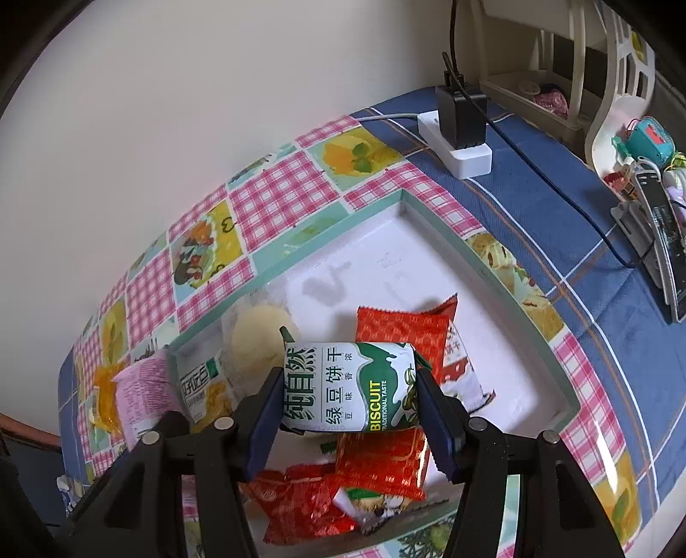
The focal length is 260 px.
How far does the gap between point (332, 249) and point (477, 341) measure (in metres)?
0.14

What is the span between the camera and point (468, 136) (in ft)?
0.67

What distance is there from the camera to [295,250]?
0.22 m

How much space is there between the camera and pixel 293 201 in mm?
291

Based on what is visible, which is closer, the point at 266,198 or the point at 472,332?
the point at 472,332

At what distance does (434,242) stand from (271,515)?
23.7 cm

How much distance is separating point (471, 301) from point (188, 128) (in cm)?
40.0

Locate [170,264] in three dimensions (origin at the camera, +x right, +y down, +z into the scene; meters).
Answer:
(-0.251, -0.054, 0.312)

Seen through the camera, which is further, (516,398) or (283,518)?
(516,398)

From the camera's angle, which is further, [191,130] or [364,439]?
[191,130]

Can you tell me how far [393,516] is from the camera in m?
0.13

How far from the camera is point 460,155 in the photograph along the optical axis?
220mm

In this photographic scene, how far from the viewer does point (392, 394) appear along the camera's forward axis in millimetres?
100

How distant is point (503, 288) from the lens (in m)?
0.16

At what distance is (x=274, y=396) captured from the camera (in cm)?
9.2

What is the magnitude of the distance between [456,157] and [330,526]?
0.33 meters

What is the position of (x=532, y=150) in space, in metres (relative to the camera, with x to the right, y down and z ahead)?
(0.235, -0.193, 0.231)

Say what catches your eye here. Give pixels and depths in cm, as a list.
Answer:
- green-and-white biscuit packet (347,386): 10.2 cm
- pink snack packet (146,391): 11.4 cm
- tray (480,275): 17.7 cm
- white power strip (463,150): 22.0 cm
